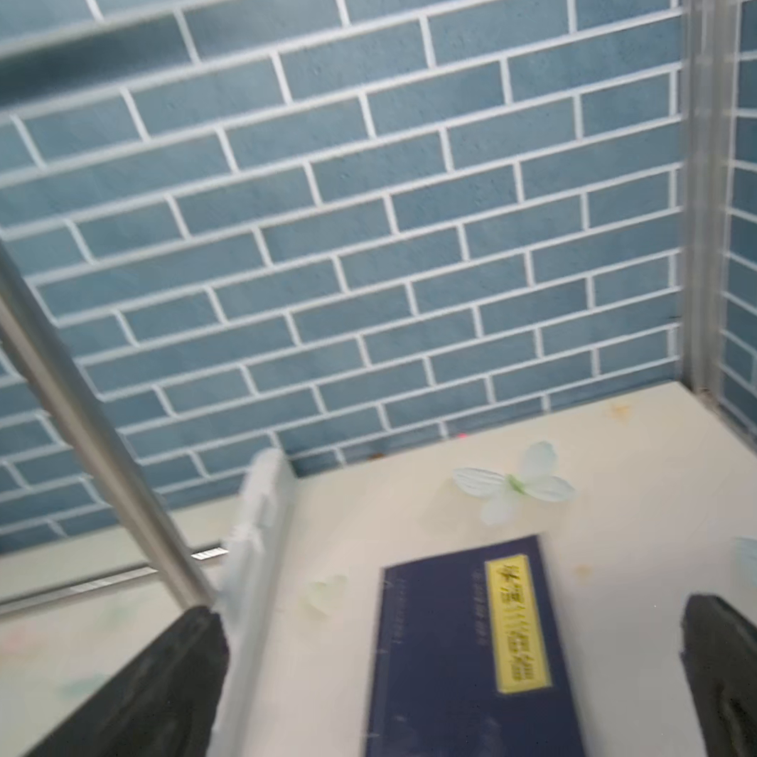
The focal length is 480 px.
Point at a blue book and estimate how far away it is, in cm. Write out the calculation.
Pixel: (469, 666)
Edge pixels: (377, 646), (560, 646)
Span in pixels = 560 - 377 = 183 px
Actual span ≈ 13.0 cm
Distance = focal length * actual span / span in pixels = 480 * 13.0 / 183 = 34.1 cm
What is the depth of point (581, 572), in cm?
36.5
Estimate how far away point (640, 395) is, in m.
0.538
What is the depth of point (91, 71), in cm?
40.5
